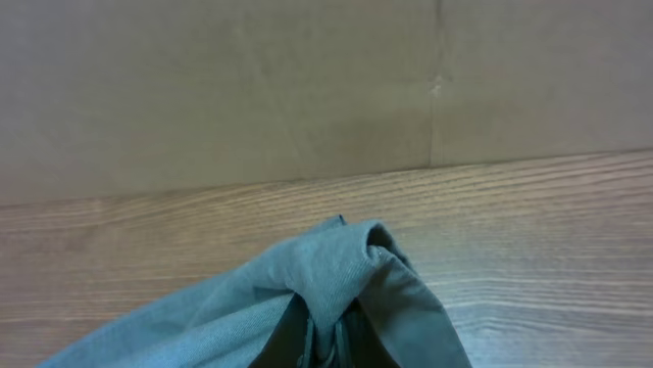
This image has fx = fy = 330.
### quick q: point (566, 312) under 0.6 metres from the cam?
Yes.

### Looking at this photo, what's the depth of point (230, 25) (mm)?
About 245 millimetres.

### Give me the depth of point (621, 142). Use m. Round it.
About 0.33 metres.

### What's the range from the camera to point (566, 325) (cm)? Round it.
About 26 centimetres.

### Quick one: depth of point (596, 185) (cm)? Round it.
About 32 centimetres.

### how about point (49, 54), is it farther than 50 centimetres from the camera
No.

